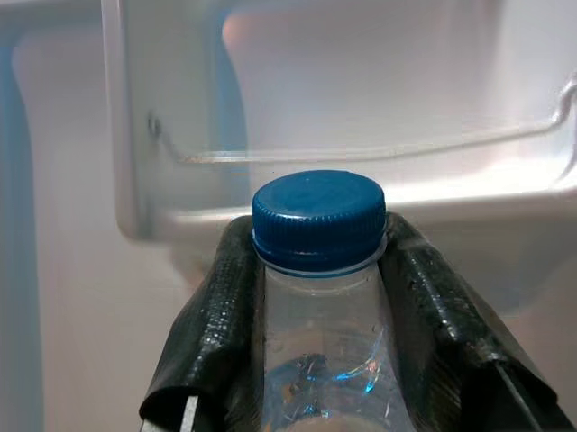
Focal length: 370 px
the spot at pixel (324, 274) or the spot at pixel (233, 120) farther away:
the spot at pixel (233, 120)
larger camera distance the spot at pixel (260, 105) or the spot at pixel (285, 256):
the spot at pixel (260, 105)
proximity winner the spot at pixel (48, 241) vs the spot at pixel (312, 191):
the spot at pixel (312, 191)
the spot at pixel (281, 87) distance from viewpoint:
18.9 cm
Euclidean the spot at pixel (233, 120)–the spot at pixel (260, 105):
1.6 cm
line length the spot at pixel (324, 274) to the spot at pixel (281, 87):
14.0 cm
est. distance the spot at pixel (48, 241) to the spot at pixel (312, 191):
18.8 cm
